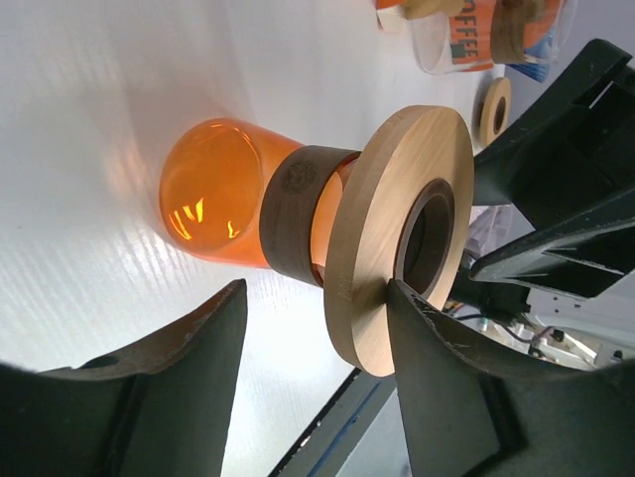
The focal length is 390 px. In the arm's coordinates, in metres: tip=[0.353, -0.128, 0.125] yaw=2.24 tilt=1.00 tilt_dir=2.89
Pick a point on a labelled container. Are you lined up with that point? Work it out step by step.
Labelled container: at (476, 40)
Spot straight below the gripper: (317, 280)
Error right in the picture ~ 0.329 m
Error up in the picture ~ 0.118 m
Picture right, in the arm's axes = (cos(yaw), sin(yaw)) = (cos(2.24), sin(2.24)) = (-0.620, 0.784)
Picture up, in the arm's axes = (-sin(yaw), cos(yaw)) = (-0.784, -0.620)
Move = error right * picture right + error up * picture up = 0.329 * (-0.620, 0.784) + 0.118 * (-0.784, -0.620) = (-0.296, 0.185) m
Goal = tip + move = (0.353, -0.128) + (-0.296, 0.185) = (0.057, 0.057) m
Distance to move = sqrt((-0.296)**2 + 0.185**2) = 0.349 m
Lined up (within 0.02 m)? 0.349 >= 0.02, so no
